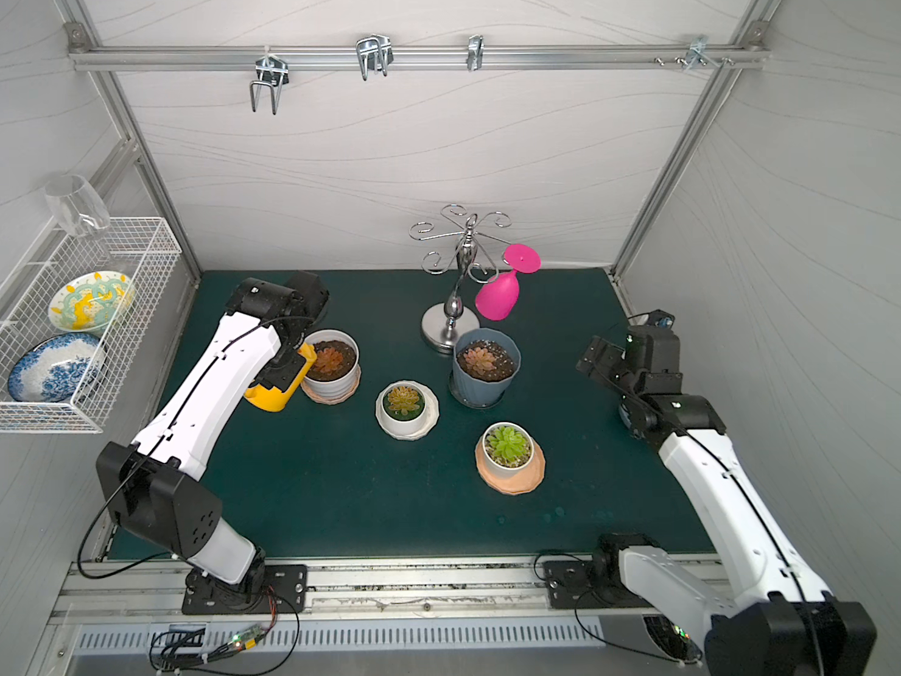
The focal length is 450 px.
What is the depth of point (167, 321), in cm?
117.2
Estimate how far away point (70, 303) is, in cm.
70.0
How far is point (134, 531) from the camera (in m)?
0.45
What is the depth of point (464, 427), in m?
0.94
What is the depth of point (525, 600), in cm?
74.3
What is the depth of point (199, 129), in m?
0.95
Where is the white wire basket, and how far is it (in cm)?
(51, 352), 63.4 cm
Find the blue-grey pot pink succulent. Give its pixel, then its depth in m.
(486, 360), 0.931 m
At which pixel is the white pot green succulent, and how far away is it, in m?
(508, 448), 0.805 m
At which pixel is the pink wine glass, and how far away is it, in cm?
(498, 298), 96.5 cm
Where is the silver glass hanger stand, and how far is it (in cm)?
(450, 325), 109.4 cm
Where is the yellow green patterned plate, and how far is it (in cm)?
(92, 300), 72.3 cm
